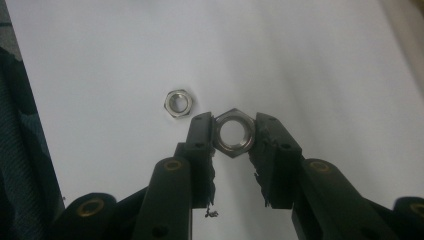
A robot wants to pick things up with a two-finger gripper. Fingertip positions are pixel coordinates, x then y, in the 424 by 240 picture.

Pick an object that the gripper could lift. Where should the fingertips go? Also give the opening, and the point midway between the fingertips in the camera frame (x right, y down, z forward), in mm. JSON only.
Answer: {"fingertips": [[157, 121], [200, 88]], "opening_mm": 44, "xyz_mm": [-26, -12, 177]}

